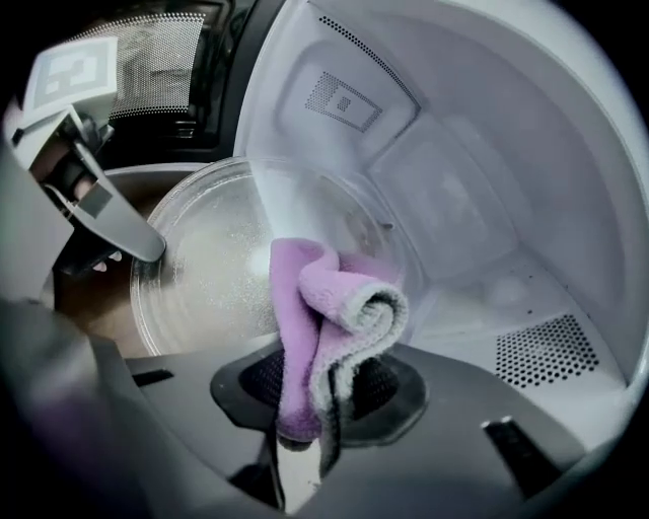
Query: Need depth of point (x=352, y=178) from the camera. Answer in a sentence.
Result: Seen from the camera, point (x=352, y=178) lies at a depth of 27.5 centimeters.
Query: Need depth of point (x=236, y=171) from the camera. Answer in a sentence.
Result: Seen from the camera, point (x=236, y=171) lies at a depth of 14.5 centimeters.
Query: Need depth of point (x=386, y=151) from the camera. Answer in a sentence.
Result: Seen from the camera, point (x=386, y=151) lies at a depth of 26.4 centimeters.
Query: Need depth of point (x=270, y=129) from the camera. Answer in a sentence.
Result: Seen from the camera, point (x=270, y=129) lies at a depth of 14.8 centimeters.
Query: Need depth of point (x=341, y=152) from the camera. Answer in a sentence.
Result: Seen from the camera, point (x=341, y=152) lies at a depth of 24.7 centimeters.
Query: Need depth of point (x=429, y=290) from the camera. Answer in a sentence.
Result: Seen from the camera, point (x=429, y=290) lies at a depth of 23.4 centimeters.
